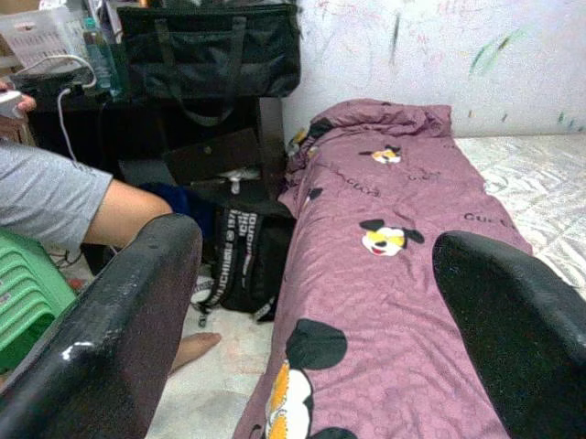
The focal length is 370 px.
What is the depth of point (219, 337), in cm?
110.4
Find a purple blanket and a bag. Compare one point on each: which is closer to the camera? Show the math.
Purple blanket: pixel (369, 361), depth ≈ 49.2 cm
Bag: pixel (226, 54), depth ≈ 92.0 cm
Compare the depths: 49.2 < 92.0
Closer to the camera: purple blanket
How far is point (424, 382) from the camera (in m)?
0.453
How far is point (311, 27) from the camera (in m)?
1.241
